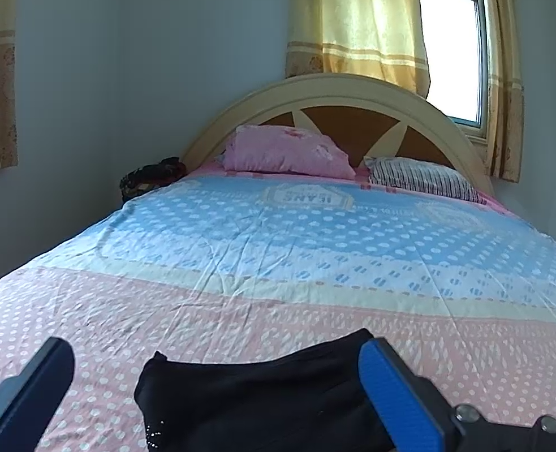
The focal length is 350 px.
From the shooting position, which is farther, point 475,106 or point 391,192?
point 475,106

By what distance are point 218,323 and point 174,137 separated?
5.822 ft

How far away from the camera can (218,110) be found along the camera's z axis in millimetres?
1964

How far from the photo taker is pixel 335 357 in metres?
0.365

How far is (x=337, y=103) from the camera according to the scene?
1852mm

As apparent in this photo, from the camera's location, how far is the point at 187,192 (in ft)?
3.872

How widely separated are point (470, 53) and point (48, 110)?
2.499 metres

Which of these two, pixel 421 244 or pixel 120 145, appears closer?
pixel 421 244

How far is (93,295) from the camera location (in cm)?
48.9

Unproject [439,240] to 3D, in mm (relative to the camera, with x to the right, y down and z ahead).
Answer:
(463, 36, 908)

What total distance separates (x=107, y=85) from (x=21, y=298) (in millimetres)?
1808

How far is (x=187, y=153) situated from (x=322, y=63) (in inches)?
38.14

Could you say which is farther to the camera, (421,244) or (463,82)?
(463,82)

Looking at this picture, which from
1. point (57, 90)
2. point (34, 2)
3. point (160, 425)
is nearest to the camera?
point (160, 425)

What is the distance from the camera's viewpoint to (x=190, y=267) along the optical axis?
0.630 m

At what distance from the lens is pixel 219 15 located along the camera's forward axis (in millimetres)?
1798

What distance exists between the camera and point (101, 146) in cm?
184.1

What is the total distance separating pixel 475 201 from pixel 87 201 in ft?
6.814

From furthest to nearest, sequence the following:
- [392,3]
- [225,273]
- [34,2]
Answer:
[392,3]
[34,2]
[225,273]

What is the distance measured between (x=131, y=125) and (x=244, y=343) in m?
1.972

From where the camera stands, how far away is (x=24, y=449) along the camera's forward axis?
5.4cm

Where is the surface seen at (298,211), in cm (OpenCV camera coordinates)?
(6.2, -4.2, 104.3)

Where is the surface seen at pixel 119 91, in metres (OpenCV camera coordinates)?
(-0.992, -0.889, 1.952)
